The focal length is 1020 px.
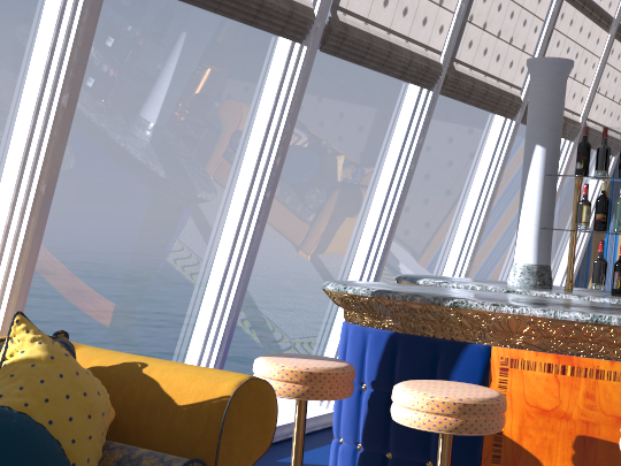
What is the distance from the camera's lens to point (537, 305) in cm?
381

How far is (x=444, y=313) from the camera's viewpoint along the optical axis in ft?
12.7

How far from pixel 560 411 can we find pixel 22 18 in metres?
22.1

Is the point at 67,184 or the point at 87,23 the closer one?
the point at 87,23

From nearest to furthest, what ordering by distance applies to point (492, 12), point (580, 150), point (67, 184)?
1. point (580, 150)
2. point (492, 12)
3. point (67, 184)

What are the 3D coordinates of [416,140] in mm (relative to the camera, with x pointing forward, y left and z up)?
(6312, -656, 566)

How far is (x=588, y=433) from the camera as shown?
3.68 m

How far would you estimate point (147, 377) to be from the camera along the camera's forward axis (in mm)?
3096

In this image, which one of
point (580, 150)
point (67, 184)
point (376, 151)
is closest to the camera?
point (580, 150)

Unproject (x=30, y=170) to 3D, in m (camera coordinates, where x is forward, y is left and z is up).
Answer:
(3.80, 1.04, 0.23)

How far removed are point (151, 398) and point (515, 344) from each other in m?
1.45

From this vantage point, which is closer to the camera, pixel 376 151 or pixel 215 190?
pixel 215 190

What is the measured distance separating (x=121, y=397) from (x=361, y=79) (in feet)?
82.7

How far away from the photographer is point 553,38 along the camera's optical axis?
7.70 metres

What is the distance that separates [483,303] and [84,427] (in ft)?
5.42

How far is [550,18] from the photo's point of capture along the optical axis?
7.46 m

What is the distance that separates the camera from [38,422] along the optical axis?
8.60 feet

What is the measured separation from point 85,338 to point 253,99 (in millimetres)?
7406

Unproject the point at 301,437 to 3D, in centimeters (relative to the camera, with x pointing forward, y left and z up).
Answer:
(387, 3, -78)

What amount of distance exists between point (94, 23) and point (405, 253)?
25.6m

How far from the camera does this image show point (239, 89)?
86.1 ft

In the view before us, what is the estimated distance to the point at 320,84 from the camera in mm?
27248

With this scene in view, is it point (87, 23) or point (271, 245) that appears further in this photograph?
point (271, 245)
